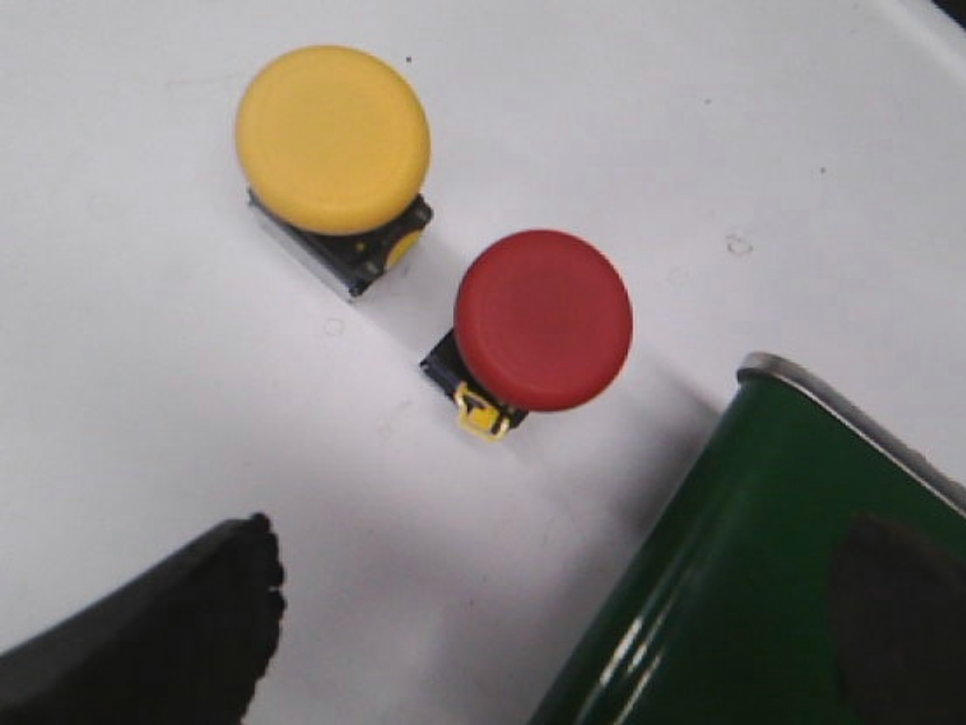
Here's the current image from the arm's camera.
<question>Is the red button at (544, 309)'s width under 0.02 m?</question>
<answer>No.</answer>
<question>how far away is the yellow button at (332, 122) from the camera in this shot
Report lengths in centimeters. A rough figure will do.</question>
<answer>That's 17 cm.</answer>
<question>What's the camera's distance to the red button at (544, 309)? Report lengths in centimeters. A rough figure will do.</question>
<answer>The depth is 18 cm.</answer>
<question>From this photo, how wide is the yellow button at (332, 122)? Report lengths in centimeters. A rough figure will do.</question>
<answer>roughly 4 cm</answer>
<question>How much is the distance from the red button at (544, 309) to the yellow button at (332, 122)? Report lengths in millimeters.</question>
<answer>Best guess: 56 mm.</answer>
